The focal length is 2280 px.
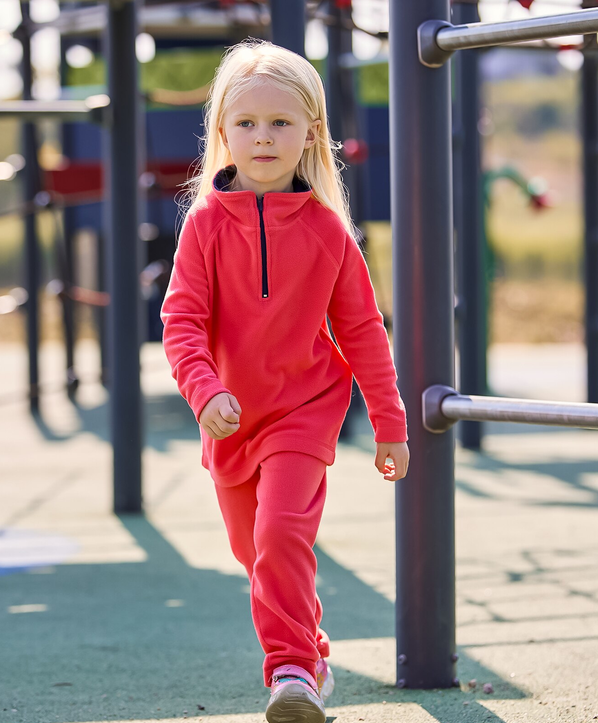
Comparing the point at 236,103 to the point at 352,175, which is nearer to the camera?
the point at 236,103

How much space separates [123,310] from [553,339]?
2964 cm

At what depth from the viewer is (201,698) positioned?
4.35 m

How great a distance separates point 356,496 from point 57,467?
2028 millimetres

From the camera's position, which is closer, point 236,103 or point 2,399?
point 236,103

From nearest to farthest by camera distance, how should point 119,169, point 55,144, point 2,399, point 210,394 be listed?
point 210,394 < point 119,169 < point 2,399 < point 55,144

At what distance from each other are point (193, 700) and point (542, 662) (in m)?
0.86

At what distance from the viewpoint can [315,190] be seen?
4036 mm

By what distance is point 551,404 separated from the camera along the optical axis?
12.1 ft

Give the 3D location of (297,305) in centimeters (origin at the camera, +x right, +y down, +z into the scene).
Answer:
(0, -9, 384)

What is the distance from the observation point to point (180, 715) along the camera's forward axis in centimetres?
412

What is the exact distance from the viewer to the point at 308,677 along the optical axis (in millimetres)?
3721

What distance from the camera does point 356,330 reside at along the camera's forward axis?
3969 millimetres

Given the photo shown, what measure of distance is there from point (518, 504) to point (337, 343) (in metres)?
4.57

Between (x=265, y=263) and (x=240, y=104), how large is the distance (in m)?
0.27

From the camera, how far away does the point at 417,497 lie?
168 inches

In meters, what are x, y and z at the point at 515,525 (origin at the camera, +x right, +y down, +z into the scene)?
(0.74, 0.56, 7.82)

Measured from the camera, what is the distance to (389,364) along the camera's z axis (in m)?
3.91

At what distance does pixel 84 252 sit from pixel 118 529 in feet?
134

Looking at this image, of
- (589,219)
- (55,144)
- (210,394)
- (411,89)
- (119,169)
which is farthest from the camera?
(55,144)

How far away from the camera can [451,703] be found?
13.8 ft

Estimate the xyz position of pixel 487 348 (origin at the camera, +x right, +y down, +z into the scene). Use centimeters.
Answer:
(104, -7, 1259)

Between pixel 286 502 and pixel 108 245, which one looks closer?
pixel 286 502
